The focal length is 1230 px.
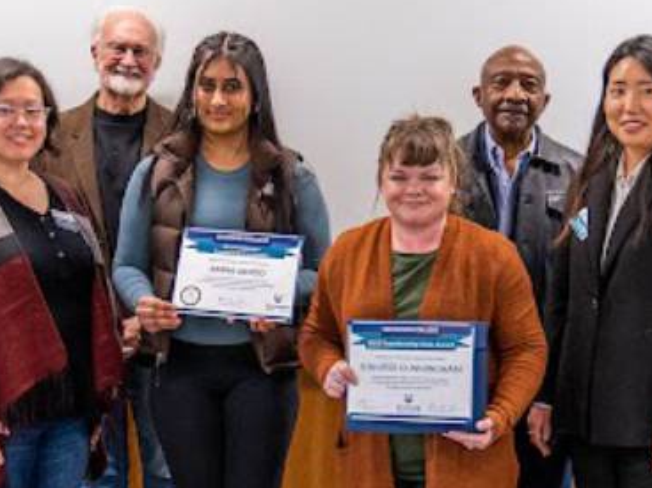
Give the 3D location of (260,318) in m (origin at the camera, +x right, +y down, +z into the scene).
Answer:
(-0.15, 0.17, 2.74)

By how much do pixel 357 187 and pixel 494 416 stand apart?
150 cm

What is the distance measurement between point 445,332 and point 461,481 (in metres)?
0.32

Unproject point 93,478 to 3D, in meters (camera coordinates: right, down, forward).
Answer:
(-0.58, 0.59, 3.05)

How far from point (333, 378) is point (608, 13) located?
1.80 meters

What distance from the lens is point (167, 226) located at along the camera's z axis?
9.41 feet

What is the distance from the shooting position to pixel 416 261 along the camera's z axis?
257cm

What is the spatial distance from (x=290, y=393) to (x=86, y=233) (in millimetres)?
605

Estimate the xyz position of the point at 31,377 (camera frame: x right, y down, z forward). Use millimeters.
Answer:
(-644, 291, 2674)

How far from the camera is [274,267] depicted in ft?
9.02

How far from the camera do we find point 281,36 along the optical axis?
381cm

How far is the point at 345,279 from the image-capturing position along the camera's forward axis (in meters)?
2.60

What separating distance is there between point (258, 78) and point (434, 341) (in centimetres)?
77

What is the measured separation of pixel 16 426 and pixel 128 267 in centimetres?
45

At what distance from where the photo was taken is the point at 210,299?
2.74 meters

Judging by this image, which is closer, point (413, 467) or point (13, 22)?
point (413, 467)

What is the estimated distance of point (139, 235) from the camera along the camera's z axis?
2896 millimetres

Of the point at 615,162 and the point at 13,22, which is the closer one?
the point at 615,162

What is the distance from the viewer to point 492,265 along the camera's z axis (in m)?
2.53

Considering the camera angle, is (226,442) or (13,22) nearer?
(226,442)

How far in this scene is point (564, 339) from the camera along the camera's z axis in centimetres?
274
